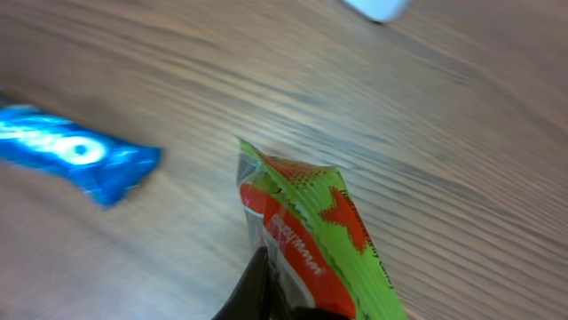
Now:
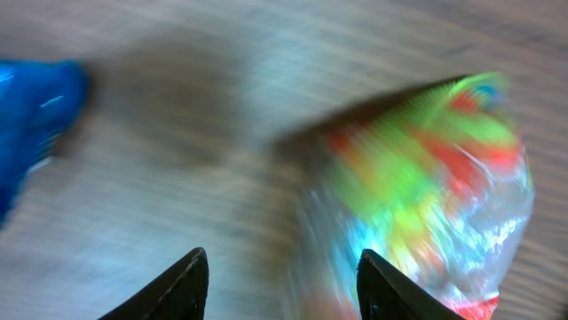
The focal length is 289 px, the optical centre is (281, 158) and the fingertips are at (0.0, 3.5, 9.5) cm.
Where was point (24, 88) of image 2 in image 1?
[139, 156]
